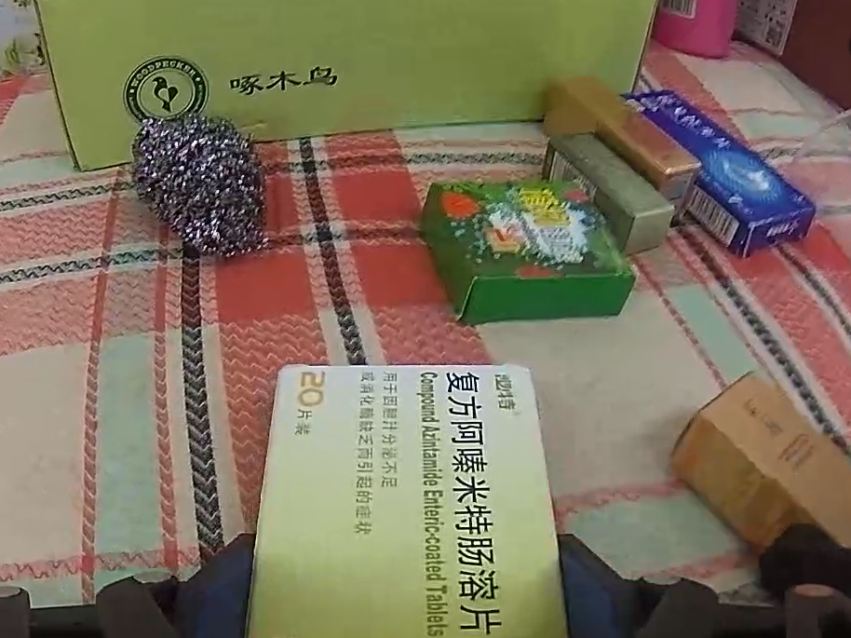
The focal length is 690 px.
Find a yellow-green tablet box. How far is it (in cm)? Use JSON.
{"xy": [408, 541], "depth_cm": 14.1}
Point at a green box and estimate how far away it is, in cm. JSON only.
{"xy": [529, 252], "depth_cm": 23.1}
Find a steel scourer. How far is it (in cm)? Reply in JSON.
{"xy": [198, 183], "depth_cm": 22.5}
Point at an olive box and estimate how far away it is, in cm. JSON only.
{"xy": [613, 187], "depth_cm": 26.3}
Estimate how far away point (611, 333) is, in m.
0.236
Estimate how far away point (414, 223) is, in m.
0.267
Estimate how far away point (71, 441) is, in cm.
18.8
